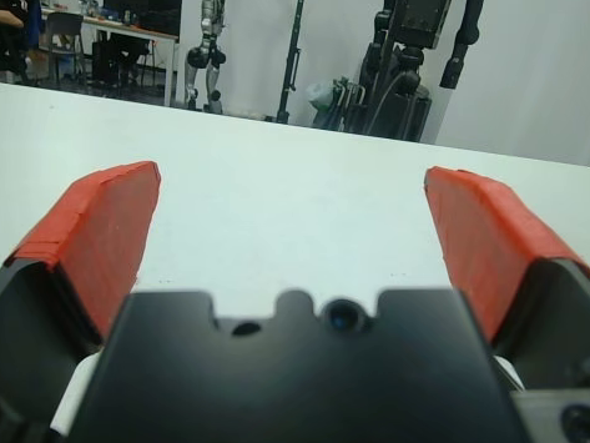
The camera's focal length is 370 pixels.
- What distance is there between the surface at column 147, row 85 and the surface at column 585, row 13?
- Roughly 332 centimetres.
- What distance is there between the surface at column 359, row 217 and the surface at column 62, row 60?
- Roughly 333 centimetres.
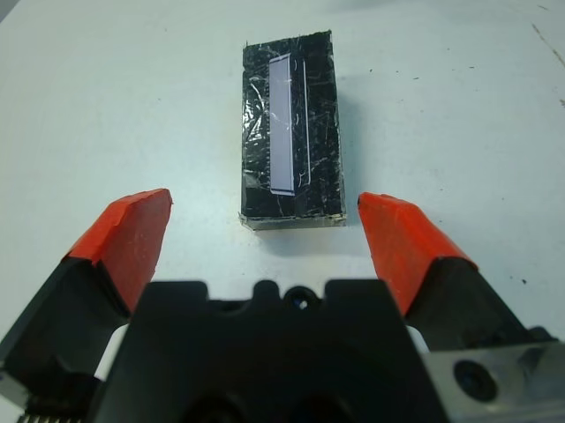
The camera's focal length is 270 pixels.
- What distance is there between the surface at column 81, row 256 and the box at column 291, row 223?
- Roughly 10 centimetres.
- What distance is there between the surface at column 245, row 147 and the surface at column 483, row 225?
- Roughly 13 centimetres.
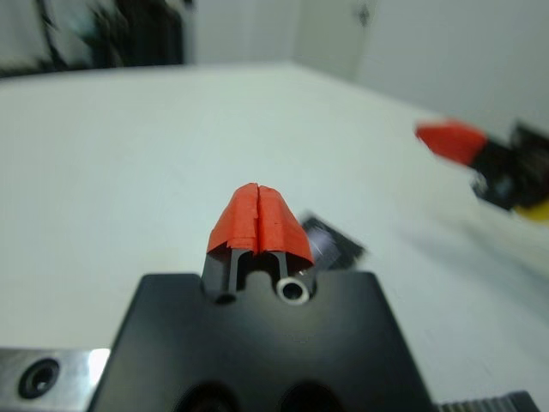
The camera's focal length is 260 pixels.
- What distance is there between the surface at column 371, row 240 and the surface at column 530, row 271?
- Roughly 16 centimetres.
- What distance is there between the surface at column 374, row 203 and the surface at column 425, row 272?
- Roughly 9 centimetres.
